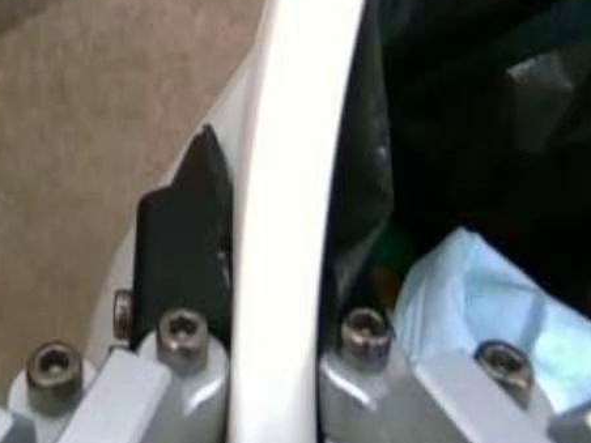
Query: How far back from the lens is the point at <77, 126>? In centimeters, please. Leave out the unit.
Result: 47.0
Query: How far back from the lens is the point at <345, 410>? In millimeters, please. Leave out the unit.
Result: 85
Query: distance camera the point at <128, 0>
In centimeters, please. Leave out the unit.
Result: 53.1
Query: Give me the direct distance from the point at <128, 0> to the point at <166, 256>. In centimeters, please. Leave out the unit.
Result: 47.8
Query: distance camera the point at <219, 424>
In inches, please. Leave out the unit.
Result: 3.3
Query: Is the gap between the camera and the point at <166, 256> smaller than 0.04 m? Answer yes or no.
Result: no
